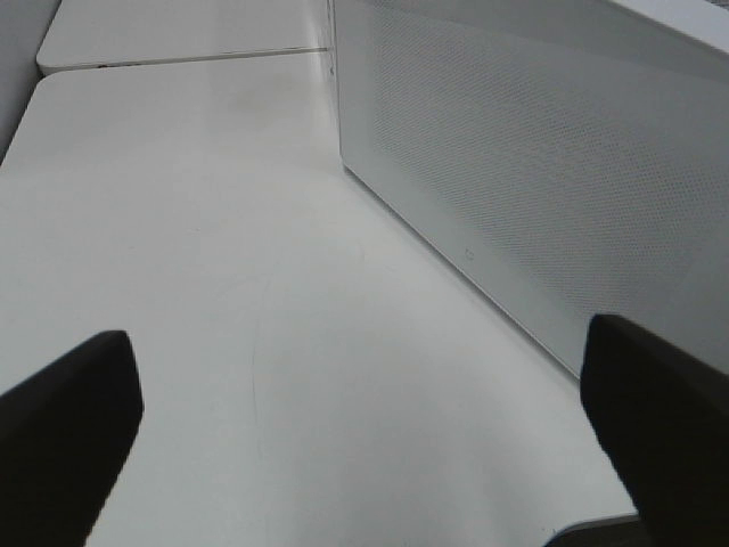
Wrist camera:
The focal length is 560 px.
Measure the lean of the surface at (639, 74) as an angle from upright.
1 deg
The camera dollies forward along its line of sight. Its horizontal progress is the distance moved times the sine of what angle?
40 deg
